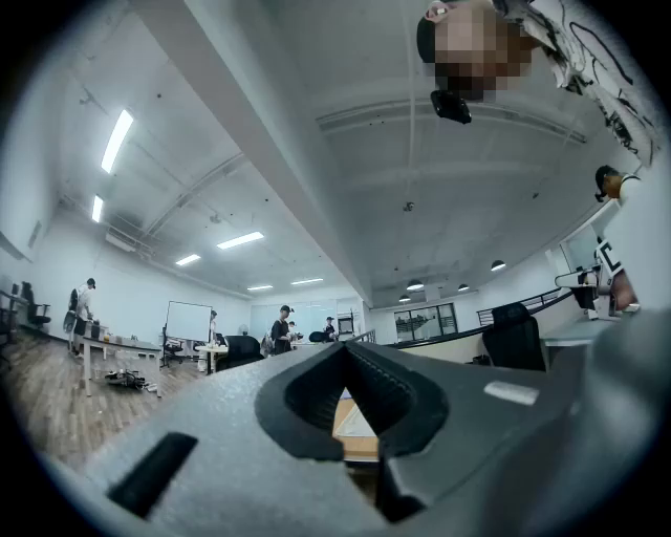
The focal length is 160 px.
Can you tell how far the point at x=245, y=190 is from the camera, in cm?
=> 258.2cm
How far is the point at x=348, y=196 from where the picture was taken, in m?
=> 2.993m
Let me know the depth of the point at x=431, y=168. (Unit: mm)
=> 2369mm
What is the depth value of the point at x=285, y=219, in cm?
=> 351.6cm
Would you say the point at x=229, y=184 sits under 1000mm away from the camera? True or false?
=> false
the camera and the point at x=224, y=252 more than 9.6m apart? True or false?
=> false
